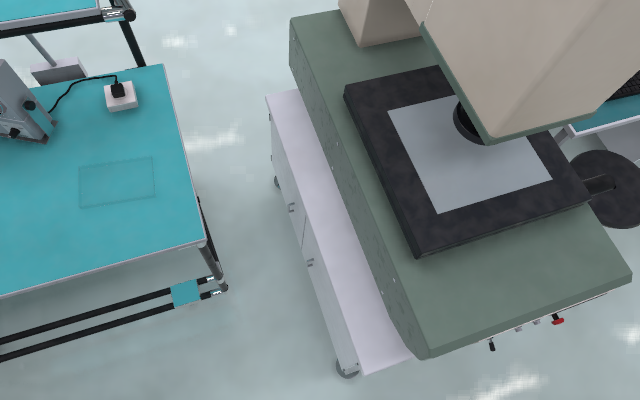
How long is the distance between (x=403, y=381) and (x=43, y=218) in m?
1.446

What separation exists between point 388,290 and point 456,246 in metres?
0.218

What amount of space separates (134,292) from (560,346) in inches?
74.60

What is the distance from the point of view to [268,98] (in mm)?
1547

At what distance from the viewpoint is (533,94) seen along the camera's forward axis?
0.702 m

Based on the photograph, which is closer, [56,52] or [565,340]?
[565,340]

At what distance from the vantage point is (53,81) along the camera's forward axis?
1347 mm

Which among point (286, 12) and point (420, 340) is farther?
point (286, 12)

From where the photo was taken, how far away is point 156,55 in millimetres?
2376

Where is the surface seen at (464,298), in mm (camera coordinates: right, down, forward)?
(350, 239, 1015)

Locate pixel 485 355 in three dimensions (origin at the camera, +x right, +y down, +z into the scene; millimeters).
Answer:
(721, 678, 1824)

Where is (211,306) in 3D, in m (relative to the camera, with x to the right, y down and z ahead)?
(-0.471, 0.462, 1.815)

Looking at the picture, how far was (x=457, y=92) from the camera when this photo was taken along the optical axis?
0.878m

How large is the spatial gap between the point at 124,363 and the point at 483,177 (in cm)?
153.7

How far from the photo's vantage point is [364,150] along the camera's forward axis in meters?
1.171

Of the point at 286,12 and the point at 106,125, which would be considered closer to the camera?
the point at 106,125

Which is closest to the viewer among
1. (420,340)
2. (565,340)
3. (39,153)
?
(420,340)

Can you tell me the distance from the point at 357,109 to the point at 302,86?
366 mm

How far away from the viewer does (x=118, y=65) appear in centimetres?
232.4

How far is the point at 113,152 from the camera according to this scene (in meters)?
1.223

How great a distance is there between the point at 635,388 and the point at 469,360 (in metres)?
0.735

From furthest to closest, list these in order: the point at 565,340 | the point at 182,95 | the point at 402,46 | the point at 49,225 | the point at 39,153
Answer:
the point at 182,95
the point at 565,340
the point at 402,46
the point at 39,153
the point at 49,225

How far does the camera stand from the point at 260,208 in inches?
79.91
